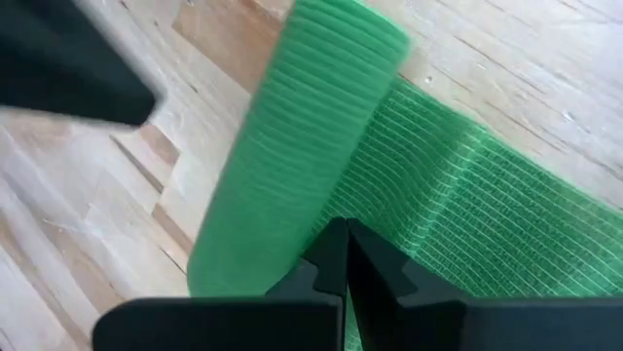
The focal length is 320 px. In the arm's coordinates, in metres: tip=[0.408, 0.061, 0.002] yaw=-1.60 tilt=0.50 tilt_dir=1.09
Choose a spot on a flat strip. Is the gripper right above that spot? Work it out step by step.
Flat strip: at (375, 211)
Where the gripper would land: (358, 222)
Error right in the picture ≈ 0.011 m
Error up in the picture ≈ 0.009 m
Picture right, in the arm's axes = (cos(yaw), sin(yaw)) = (cos(-1.60), sin(-1.60)) = (-0.029, -1.000)
Picture up, in the arm's axes = (-sin(yaw), cos(yaw)) = (1.000, -0.029)
Move = error right × picture right + error up × picture up = 0.011 × (-0.029, -1.000) + 0.009 × (1.000, -0.029) = (0.009, -0.011) m
Target = tip + move = (0.408, 0.061) + (0.009, -0.011) = (0.417, 0.050) m
Length of the move = √(0.009² + (-0.011)²) = 0.014 m
Lined up (within 0.02 m)? 0.014 < 0.02, so yes
